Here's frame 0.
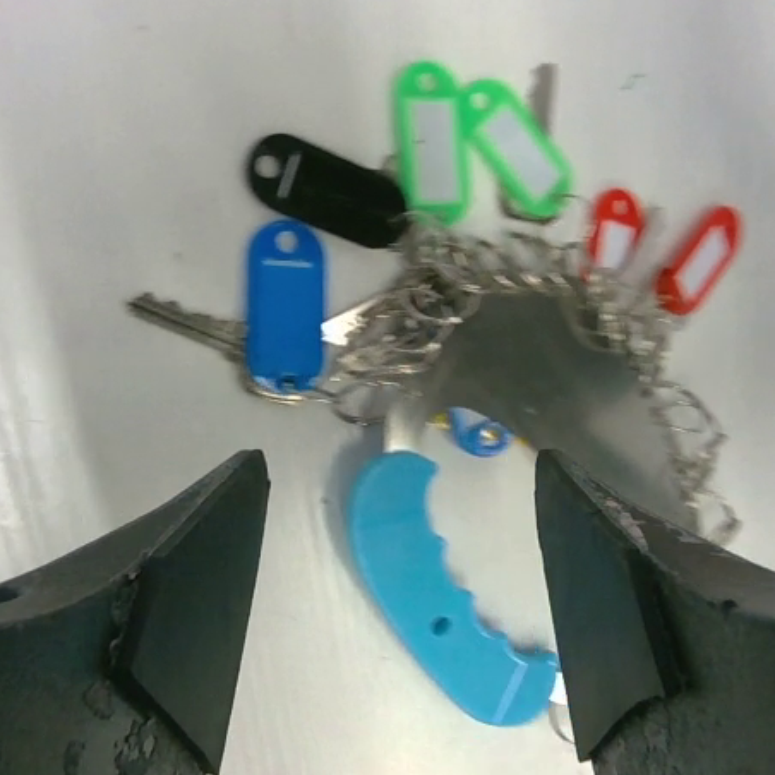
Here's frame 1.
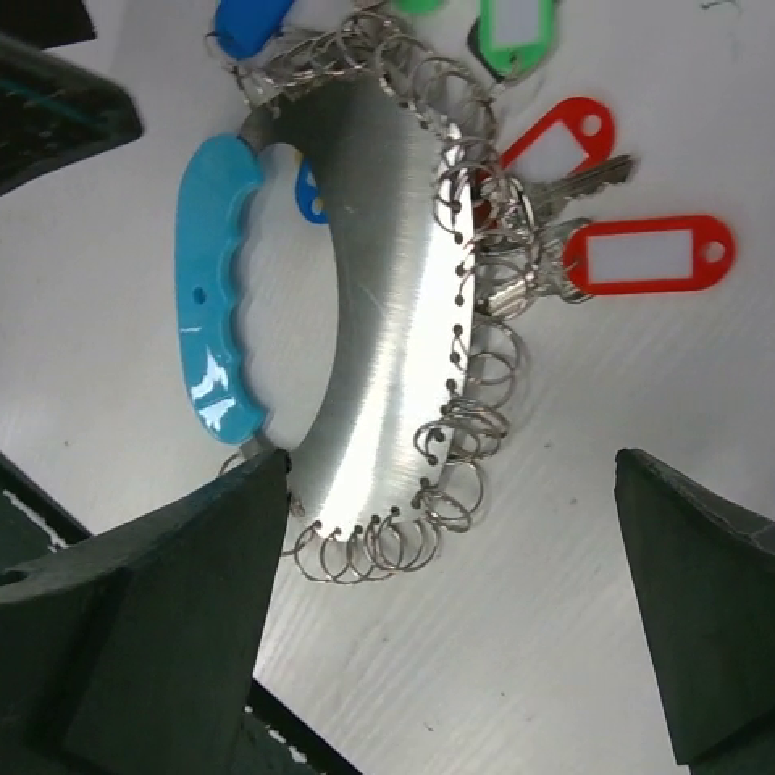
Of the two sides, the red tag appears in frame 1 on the right.
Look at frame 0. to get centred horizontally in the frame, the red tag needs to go left.
